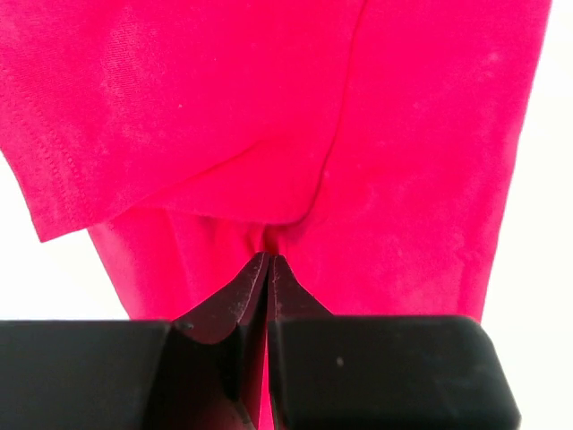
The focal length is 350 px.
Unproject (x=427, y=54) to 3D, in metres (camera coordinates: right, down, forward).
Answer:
(0.062, -0.072, 0.149)

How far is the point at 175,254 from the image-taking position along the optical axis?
0.179 m

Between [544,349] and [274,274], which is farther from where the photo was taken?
[544,349]

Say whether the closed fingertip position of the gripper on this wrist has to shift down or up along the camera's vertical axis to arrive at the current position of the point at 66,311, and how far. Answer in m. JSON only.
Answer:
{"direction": "down", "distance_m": 0.036}

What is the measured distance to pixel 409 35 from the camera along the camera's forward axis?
0.144m

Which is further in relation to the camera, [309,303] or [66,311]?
[66,311]

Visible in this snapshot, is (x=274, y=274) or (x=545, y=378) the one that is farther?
(x=545, y=378)

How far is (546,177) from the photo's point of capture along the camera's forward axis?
0.184m

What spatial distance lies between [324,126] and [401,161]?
0.042 metres

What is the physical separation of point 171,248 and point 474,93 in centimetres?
16.3

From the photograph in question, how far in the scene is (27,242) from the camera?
178mm

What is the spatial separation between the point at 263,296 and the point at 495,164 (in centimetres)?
14.1

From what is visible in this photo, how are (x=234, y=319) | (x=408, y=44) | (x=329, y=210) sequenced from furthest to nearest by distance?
(x=329, y=210) → (x=408, y=44) → (x=234, y=319)

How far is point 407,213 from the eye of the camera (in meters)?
0.174

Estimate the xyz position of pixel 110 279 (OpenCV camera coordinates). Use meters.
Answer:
(-0.092, 0.031, 0.185)

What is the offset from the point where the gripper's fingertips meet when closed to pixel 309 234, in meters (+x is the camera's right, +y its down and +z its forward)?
(0.019, -0.010, 0.026)

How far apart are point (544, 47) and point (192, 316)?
18.3cm

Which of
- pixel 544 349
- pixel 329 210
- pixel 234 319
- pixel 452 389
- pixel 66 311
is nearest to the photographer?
pixel 452 389

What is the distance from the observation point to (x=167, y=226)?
0.577 feet

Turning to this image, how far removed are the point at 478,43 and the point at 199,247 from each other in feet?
0.517

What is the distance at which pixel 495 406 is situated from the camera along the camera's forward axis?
30 millimetres

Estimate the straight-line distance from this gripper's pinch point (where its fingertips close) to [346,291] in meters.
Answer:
0.051

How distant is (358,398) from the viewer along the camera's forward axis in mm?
30

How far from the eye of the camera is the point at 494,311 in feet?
0.744

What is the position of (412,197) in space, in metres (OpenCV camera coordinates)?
(0.064, -0.011, 0.171)

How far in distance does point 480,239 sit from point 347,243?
0.251 ft

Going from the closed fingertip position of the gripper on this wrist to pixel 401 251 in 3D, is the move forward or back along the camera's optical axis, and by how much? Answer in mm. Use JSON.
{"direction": "forward", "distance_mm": 30}
